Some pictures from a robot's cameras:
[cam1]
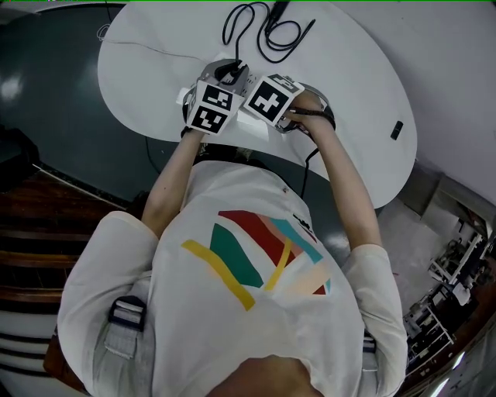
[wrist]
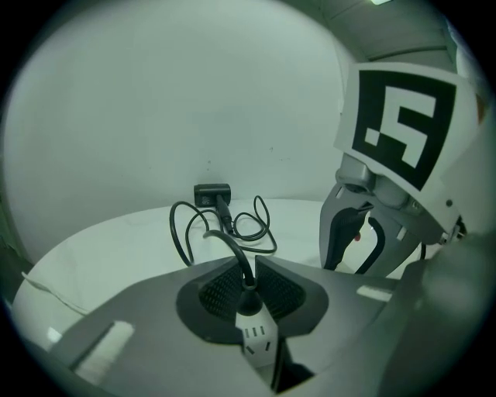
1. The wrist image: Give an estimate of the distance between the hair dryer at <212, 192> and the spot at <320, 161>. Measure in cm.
approximately 56.5 centimeters
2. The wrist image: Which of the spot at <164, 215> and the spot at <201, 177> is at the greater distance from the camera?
the spot at <201, 177>
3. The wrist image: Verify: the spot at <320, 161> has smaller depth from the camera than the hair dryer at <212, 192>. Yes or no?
no
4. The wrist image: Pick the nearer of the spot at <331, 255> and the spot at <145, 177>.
the spot at <331, 255>
